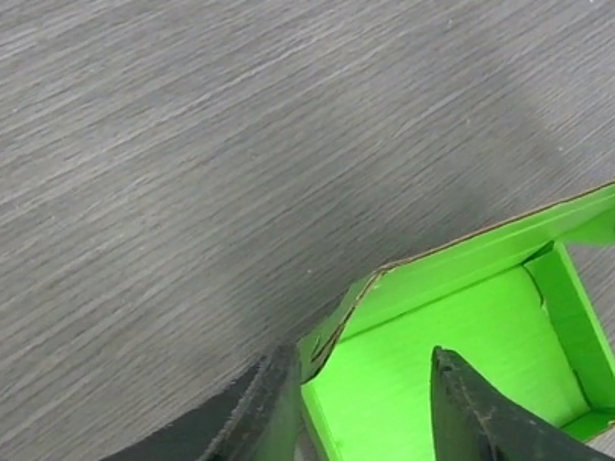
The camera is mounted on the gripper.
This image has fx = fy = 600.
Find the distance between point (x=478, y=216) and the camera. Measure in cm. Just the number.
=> 27.0
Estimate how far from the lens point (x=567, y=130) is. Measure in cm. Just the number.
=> 29.3
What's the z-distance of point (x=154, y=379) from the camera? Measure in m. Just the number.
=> 0.219
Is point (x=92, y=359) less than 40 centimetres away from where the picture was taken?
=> Yes
